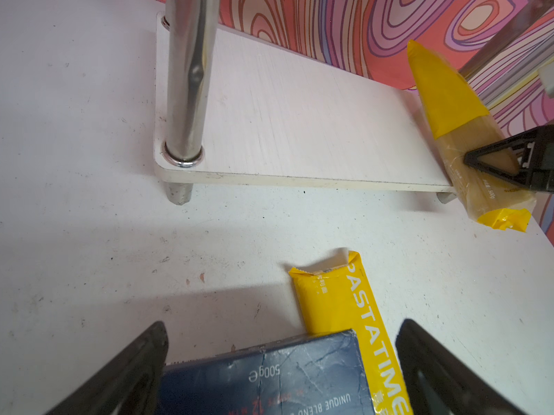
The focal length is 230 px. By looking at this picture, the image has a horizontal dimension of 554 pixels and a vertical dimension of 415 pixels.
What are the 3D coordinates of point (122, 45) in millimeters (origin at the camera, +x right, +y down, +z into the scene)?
(-196, -193, 295)

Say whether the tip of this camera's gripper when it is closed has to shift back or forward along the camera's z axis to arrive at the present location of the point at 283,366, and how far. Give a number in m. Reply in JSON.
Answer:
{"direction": "forward", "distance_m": 0.042}

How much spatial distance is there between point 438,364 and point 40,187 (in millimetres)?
279

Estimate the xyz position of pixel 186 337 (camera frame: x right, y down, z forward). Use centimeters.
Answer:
(-7.2, 9.7, 18.8)

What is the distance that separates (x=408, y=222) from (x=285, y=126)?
252mm

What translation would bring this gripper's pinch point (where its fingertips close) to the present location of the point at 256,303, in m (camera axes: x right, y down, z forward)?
(-0.020, 0.035, 0.126)

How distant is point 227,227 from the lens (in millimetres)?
242

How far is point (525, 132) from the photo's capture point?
265mm

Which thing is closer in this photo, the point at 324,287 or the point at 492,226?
the point at 324,287

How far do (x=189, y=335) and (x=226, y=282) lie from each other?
1.91 inches

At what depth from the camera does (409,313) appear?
283mm

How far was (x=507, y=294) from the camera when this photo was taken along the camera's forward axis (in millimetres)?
383

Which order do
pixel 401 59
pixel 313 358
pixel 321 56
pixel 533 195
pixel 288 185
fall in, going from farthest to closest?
1. pixel 401 59
2. pixel 321 56
3. pixel 533 195
4. pixel 288 185
5. pixel 313 358

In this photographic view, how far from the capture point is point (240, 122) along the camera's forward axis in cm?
22.4

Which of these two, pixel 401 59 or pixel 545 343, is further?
pixel 401 59

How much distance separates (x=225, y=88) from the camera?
237 mm

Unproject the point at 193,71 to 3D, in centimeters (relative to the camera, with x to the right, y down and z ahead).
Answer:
(-4.4, -6.7, 12.2)

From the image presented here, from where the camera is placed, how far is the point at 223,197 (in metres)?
0.255

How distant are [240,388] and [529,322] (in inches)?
19.89

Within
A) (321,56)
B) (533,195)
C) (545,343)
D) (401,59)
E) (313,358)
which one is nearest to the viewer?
(313,358)

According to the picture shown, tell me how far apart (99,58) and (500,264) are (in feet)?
2.244

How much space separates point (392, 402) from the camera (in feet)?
0.661

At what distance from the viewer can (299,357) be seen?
14.2cm

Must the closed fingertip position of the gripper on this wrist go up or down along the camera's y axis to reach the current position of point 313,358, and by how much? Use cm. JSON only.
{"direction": "down", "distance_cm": 3.8}

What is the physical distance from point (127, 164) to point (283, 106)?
171 mm

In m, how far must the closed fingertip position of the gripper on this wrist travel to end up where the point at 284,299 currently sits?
0.142
